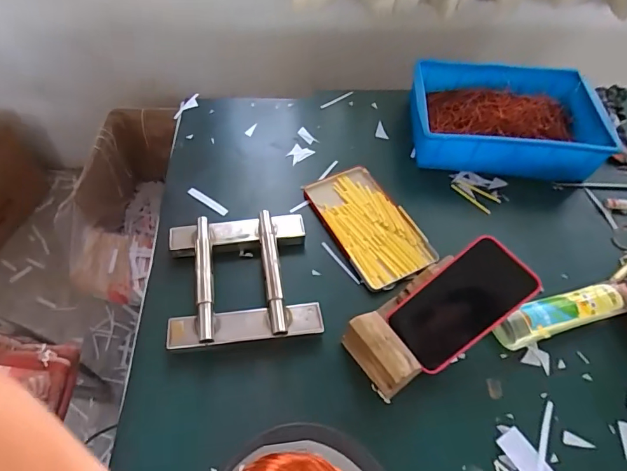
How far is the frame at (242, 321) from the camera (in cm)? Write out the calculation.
Endpoints: (167, 325), (323, 325)
Physical size ≈ 21.5 cm
Size in the image = 323 - 167 = 156 px
Focal length ≈ 420 px
Distance = focal length · physical size / size in the image = 420 · 21.5 / 156 = 57.9 cm
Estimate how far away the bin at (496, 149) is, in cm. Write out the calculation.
Endpoints: (409, 113), (615, 128)
Physical size ≈ 35.7 cm
Size in the image = √((615 - 409)² + (128 - 113)²) = 207 px
Distance = focal length · physical size / size in the image = 420 · 35.7 / 207 = 72.4 cm
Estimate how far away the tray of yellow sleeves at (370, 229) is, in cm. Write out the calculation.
Endpoints: (336, 173), (408, 278)
Physical size ≈ 19.5 cm
Size in the image = √((408 - 336)² + (278 - 173)²) = 127 px
Distance = focal length · physical size / size in the image = 420 · 19.5 / 127 = 64.5 cm
